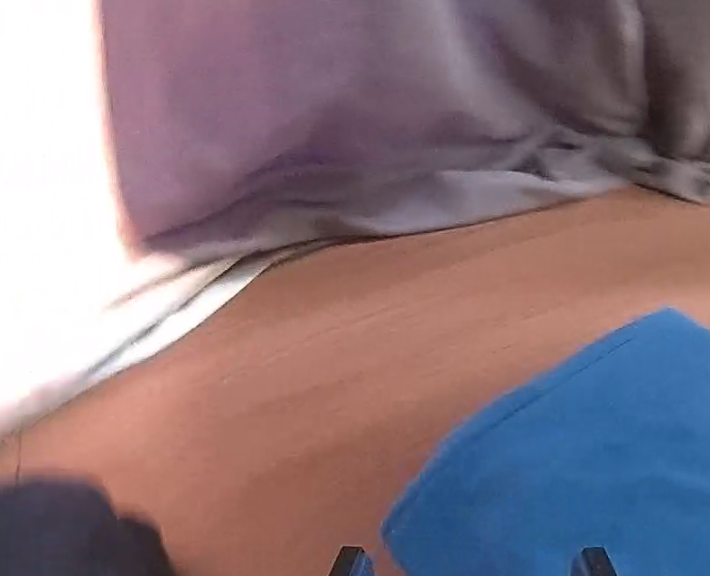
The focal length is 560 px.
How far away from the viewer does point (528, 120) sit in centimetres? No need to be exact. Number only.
52
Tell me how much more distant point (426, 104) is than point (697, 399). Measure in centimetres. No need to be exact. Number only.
21
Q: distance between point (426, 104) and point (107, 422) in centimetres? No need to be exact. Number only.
32
